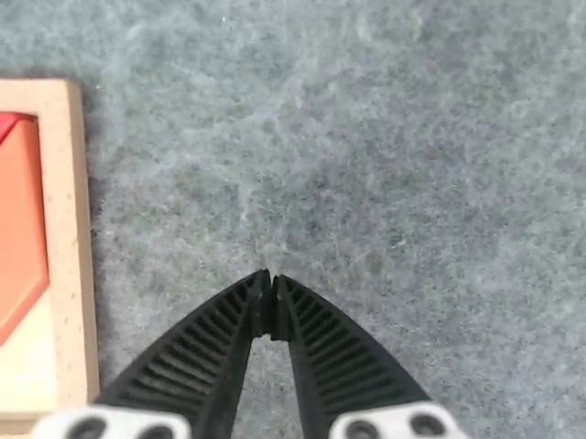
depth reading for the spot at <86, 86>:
13.4 cm
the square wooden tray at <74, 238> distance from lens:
12.8 cm
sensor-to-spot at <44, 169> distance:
12.7 cm
